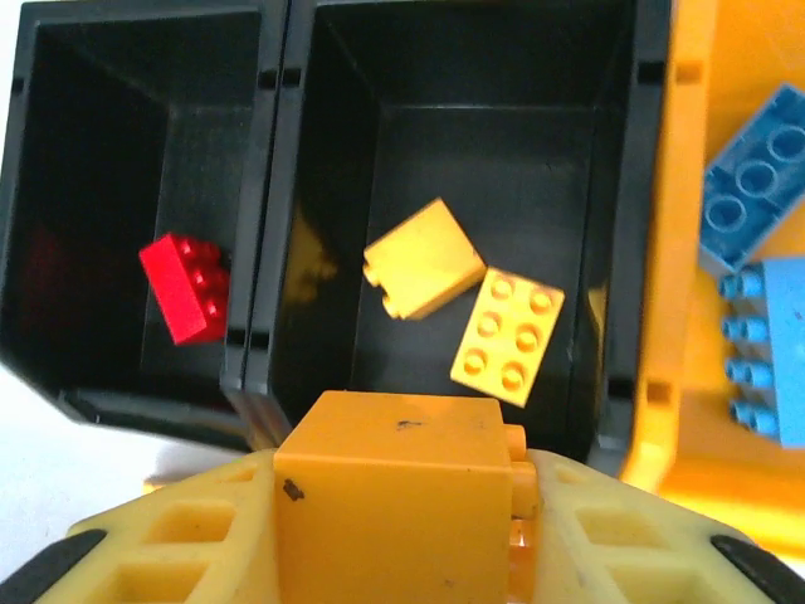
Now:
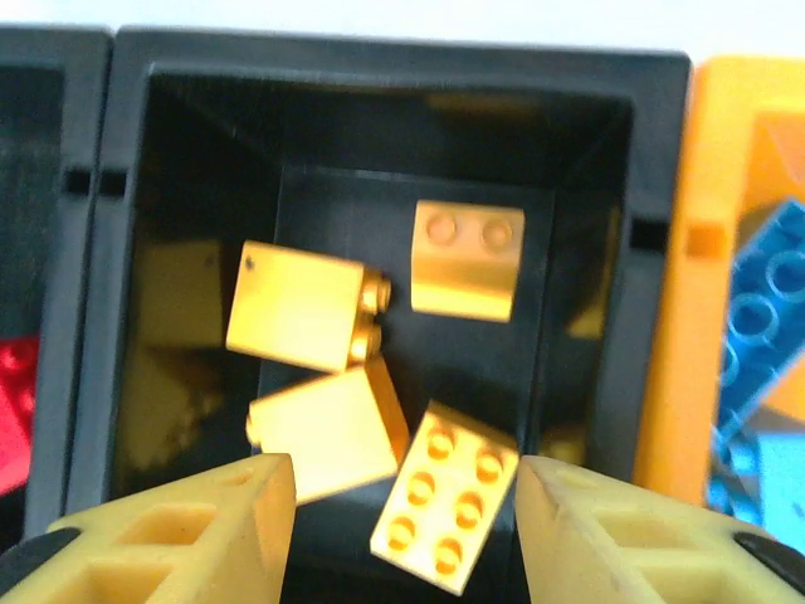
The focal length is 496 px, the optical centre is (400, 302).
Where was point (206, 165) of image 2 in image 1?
[340, 82]
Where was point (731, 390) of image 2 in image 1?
[740, 233]
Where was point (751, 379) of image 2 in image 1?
[757, 224]
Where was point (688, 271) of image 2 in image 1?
[678, 92]
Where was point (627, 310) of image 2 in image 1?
[638, 124]
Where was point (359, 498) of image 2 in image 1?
[442, 358]
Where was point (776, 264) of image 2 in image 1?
[775, 135]
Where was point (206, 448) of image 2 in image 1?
[332, 297]
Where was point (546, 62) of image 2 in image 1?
out of view
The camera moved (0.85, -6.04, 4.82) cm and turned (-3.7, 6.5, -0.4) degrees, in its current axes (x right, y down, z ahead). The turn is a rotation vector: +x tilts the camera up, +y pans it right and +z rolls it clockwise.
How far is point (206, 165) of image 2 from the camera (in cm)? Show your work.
Match in image 1: (340, 82)
Lens distortion: small
Corrected for the turn = (340, 82) rotated by (3.7, -6.5, 0.4) degrees = (281, 37)
Disparity in y = 37 - 165 = -128 px
Pixels from centre = 37 - 302 = -265 px
Depth = (focal length * move down - pixels from centre * move ahead) / disparity = (496 * (-6.04) - (-265) * 4.82) / (-128) = (-2995.84 - (-1277.3)) / (-128) = -1718.54 / (-128) = 13.4 cm
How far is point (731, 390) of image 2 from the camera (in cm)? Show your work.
Match in image 1: (740, 233)
Lens distortion: small
Corrected for the turn = (740, 233) rotated by (3.7, -6.5, 0.4) degrees = (666, 208)
Disparity in y = 208 - 390 = -182 px
Pixels from centre = 208 - 302 = -94 px
Depth = (focal length * move down - pixels from centre * move ahead) / disparity = (496 * (-6.04) - (-94) * 4.82) / (-182) = (-2995.84 - (-453.08)) / (-182) = -2542.76 / (-182) = 14.0 cm
